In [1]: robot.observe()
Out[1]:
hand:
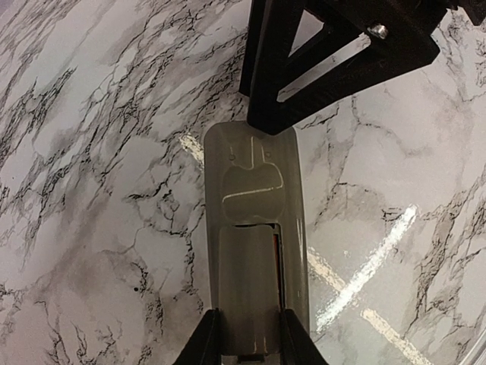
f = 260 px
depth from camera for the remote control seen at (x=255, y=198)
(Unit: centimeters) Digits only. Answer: 11.7
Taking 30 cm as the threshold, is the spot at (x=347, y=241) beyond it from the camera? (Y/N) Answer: N
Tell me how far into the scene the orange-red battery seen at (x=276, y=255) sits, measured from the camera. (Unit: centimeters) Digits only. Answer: 11.1
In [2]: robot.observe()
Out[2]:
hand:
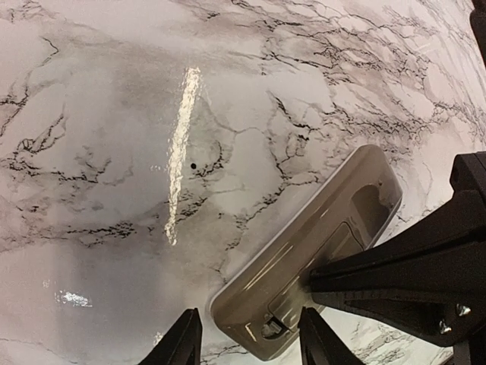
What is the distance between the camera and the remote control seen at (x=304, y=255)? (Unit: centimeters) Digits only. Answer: 11.1
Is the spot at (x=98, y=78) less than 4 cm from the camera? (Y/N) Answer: N
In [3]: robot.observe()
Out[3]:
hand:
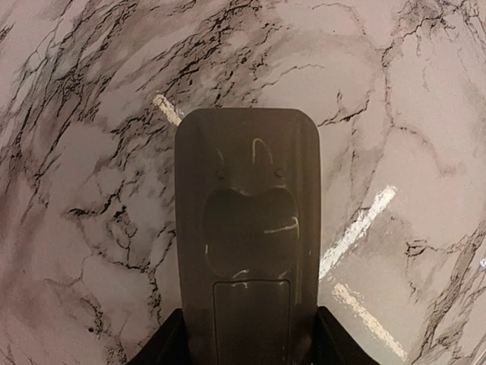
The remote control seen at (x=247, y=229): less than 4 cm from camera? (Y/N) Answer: N
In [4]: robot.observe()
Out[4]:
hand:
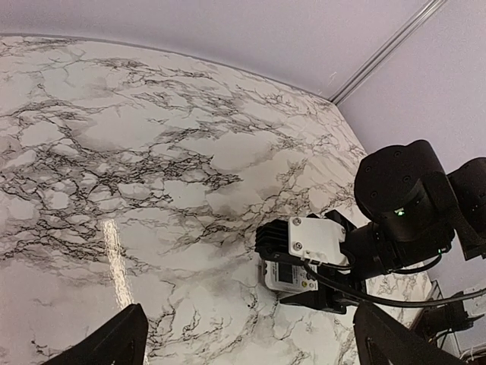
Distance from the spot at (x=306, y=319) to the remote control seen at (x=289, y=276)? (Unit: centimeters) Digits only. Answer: 7.5
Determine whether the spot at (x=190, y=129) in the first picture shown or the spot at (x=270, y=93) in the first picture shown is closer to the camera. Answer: spot at (x=270, y=93) in the first picture shown
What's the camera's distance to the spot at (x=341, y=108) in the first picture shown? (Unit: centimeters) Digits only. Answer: 14.6
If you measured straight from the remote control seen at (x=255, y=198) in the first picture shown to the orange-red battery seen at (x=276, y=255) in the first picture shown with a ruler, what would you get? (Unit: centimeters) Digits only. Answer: 2.8
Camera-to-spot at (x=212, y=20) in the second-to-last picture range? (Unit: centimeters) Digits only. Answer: 9.7
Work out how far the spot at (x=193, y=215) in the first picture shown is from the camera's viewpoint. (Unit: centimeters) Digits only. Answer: 14.2
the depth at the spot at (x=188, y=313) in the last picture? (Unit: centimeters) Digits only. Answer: 24.0
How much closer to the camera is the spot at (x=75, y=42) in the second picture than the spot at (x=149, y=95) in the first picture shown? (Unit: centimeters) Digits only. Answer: 6.6
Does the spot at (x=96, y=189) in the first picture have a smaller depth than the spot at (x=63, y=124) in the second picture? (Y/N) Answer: N
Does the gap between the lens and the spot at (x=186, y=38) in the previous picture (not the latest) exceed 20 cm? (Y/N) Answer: N
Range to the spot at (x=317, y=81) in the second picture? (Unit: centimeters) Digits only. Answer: 14.1
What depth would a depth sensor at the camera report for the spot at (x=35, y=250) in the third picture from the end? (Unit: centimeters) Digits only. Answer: 8.7
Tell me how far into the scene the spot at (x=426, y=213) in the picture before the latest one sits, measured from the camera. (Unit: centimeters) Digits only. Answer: 10.1
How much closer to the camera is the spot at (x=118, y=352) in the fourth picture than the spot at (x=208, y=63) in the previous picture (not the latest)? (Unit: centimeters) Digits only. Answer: 2.8
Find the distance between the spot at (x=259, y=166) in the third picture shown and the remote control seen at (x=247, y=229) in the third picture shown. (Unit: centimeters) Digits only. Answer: 1.9
